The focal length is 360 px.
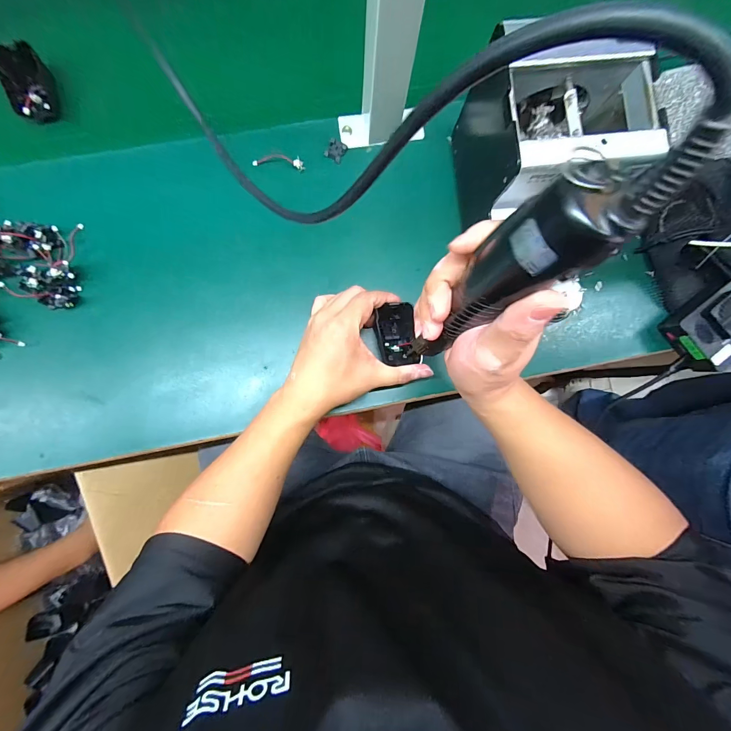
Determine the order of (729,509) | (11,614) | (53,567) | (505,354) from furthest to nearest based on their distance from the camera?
(11,614)
(53,567)
(729,509)
(505,354)

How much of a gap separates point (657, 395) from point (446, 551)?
0.694 metres

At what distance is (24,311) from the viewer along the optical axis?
384mm

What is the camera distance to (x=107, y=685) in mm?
232

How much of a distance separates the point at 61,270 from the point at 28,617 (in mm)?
674

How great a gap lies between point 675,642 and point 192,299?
499mm

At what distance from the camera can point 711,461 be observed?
403 mm

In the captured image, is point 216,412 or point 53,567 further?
point 53,567

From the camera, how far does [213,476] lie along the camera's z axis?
0.342m

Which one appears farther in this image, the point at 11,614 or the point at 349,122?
the point at 11,614

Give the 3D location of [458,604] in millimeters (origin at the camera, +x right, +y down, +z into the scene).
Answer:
(68, 174, 261)

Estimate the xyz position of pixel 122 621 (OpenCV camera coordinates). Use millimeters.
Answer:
(-183, 193, 270)

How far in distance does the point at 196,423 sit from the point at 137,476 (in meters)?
0.223

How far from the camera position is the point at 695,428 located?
453 mm

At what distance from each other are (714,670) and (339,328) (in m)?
0.338

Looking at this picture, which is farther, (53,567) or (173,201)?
(53,567)

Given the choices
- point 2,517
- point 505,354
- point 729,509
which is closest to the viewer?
point 505,354

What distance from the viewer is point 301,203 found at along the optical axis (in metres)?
0.417

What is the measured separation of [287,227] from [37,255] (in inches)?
10.63

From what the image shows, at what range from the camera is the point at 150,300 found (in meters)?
0.404

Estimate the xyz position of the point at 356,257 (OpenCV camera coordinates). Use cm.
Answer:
(-1.2, -13.5, 45.0)

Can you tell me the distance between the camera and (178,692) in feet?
0.708

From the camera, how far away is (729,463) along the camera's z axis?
387 mm
